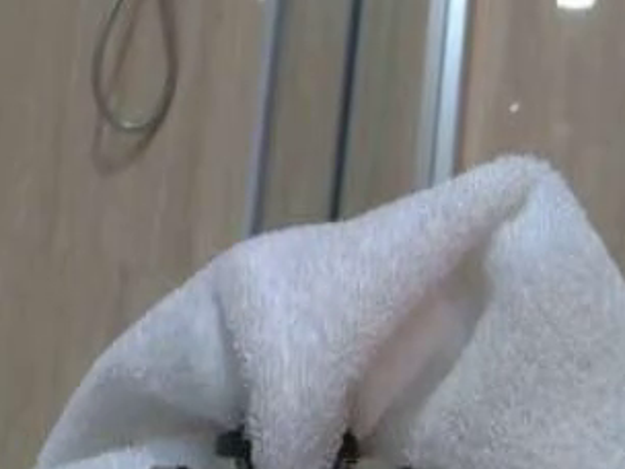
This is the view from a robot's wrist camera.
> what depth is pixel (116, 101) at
I'd say 106.3 cm.
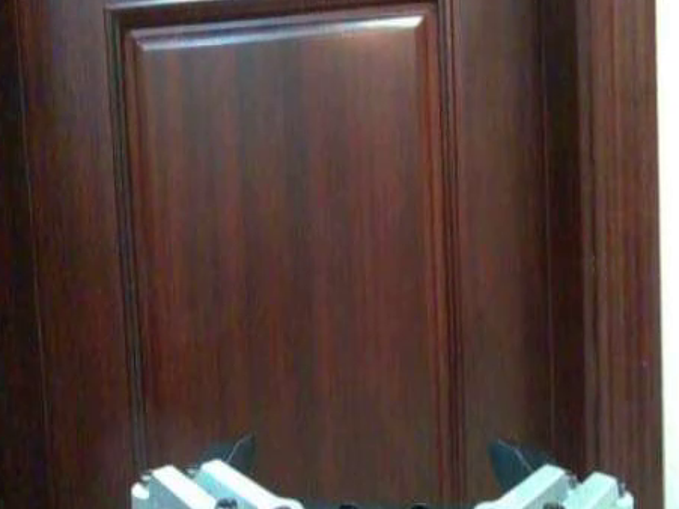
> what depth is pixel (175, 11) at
I'd say 65.5 cm.
